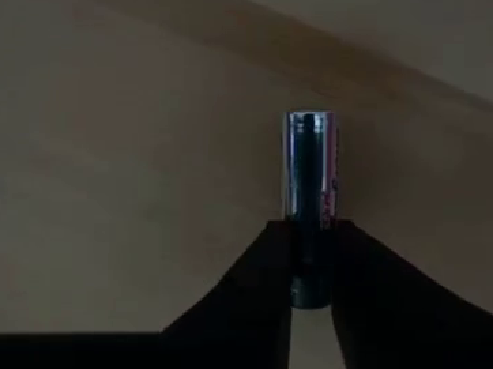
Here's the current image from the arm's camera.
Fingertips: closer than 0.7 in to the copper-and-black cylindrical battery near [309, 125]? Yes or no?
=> no
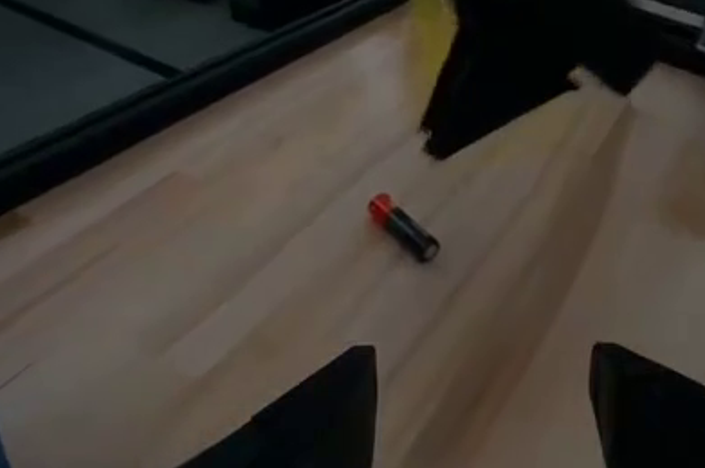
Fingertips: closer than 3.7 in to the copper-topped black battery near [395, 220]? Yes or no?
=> no
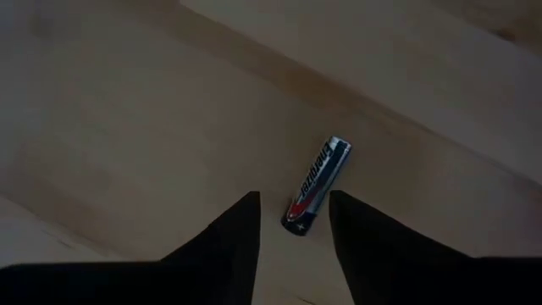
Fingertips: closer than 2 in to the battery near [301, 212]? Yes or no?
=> yes
